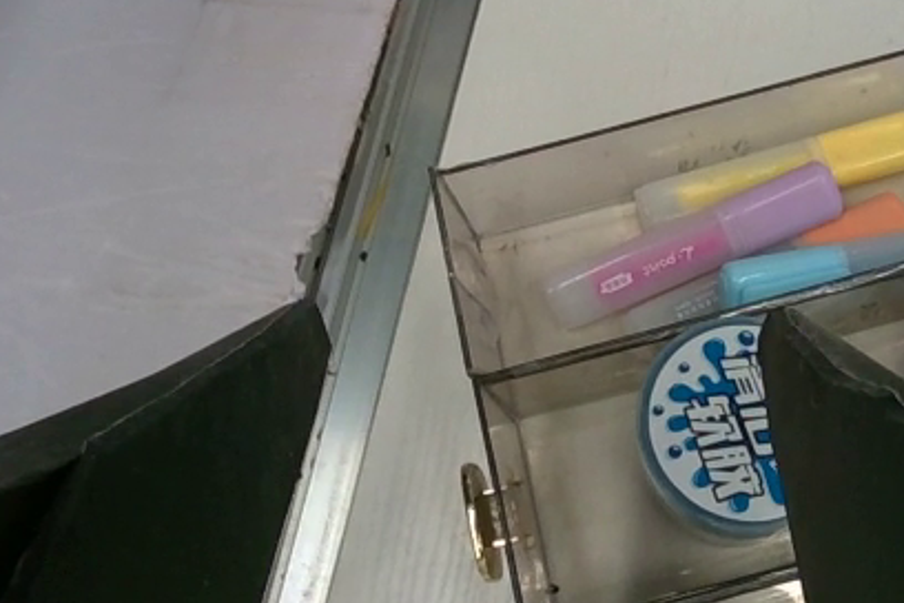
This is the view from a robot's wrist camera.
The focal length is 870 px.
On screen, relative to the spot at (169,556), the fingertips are higher.
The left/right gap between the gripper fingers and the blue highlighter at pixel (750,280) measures 7 centimeters right.
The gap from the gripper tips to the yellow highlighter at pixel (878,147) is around 24 centimeters.
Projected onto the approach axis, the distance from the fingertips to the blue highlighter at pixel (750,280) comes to 10 centimeters.
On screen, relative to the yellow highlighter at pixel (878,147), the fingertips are lower.
